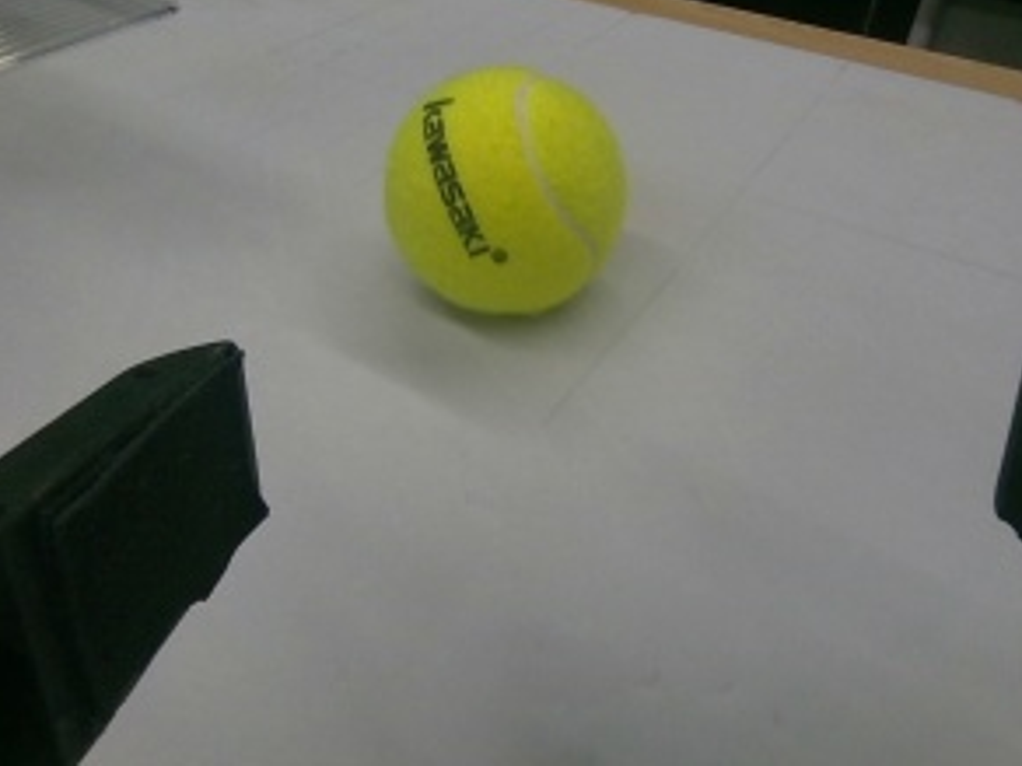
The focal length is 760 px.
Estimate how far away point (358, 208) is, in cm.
26.2
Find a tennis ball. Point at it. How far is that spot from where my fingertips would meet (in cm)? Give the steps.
Where the fingertips would meet: pixel (622, 390), depth: about 11.2 cm
Tennis ball: pixel (505, 194), depth: about 17.7 cm
Ahead = object depth - fingertip depth = 17.7 - 11.2 = 6.5 cm
Right of the fingertips: about -2.2 cm
Down from the fingertips: about -4.2 cm
Distance = sqrt(ahead^2 + right^2 + down^2) = sqrt(6.5^2 + (-2.2)^2 + (-4.2)^2) = 8.0 cm
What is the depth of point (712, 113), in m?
0.325
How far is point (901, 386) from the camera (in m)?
0.205
